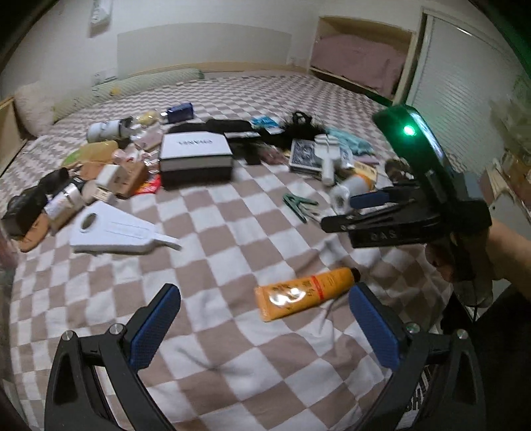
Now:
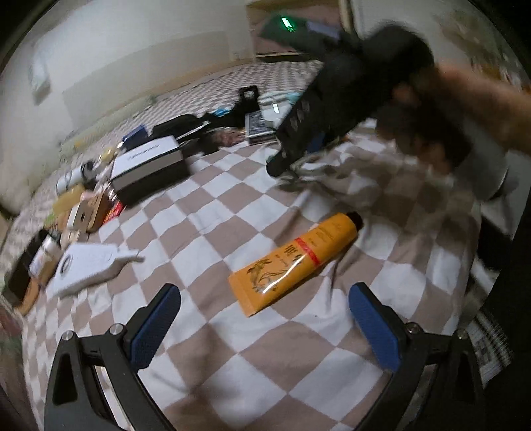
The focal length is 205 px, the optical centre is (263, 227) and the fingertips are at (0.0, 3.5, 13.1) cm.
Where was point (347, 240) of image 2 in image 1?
[345, 288]
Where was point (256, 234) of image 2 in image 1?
[281, 260]
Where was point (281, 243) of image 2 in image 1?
[299, 275]
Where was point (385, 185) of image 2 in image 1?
[384, 254]
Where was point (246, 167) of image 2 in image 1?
[283, 195]
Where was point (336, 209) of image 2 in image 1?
[344, 261]
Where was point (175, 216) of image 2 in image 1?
[214, 218]
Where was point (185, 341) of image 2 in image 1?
[212, 328]
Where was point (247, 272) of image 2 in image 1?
[270, 289]
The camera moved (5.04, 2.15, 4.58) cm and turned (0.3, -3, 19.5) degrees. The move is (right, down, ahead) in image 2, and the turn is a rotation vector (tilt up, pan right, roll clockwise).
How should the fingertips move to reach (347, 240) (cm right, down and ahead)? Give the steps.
In image 1: (345, 288)
Lens distortion: too large to triangulate
Estimated depth: about 14.2 cm
Right of the camera: about 6.2 cm
Down from the camera: about 1.0 cm
Offset = (right, down, depth) - fingertips = (6.2, 1.0, 14.2) - (0.0, 3.5, 13.1) = (6.2, -2.5, 1.1) cm
If I closed now, would that point be between the fingertips? no
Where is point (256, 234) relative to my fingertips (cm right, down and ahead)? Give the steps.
In image 1: (281, 260)
Lens distortion: small
Corrected for the turn = (281, 260) rotated by (-0.3, 3, -19.5) degrees = (302, 252)
Parallax in x = 302 - 256 = 46 px
Pixels from centre = 302 - 263 = 39 px
Depth = (focal length * move right - pixels from centre * move ahead) / parallax = (205 * 5.04 - 39 * 4.58) / 46 = (1033.2 - 178.62) / 46 = 854.58 / 46 = 18.6 cm
Right of the camera = (x - centre x) * depth / focal length = (256 - 263) * 18.6 / 205 = -0.6 cm
Down from the camera = (y - centre y) * depth / focal length = (234 - 227) * 18.6 / 205 = 0.6 cm
Offset = (right, down, depth) - fingertips = (-0.6, 0.6, 18.6) - (0.0, 3.5, 13.1) = (-0.6, -2.9, 5.5) cm
If I closed now, would that point be between the fingertips? no
